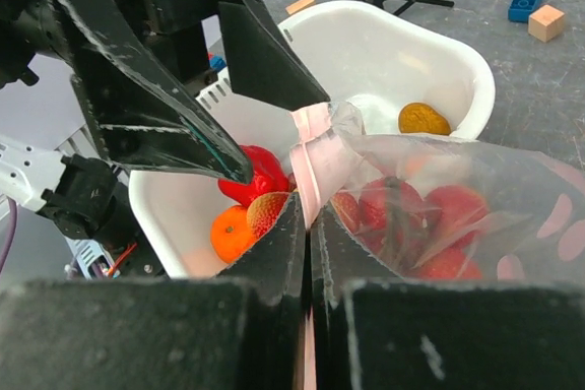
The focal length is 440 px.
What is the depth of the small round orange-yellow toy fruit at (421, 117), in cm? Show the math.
Physical size ≈ 5.4 cm
Endpoints: (398, 117), (446, 119)
Size in the image = √((446 − 398)² + (119 − 117)²) = 48 px
Depth = focal length × physical size / size in the image = 440 × 5.4 / 48 = 49.5 cm
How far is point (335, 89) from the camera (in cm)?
60.0
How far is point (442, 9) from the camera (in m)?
0.67
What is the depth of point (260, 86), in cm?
27.2
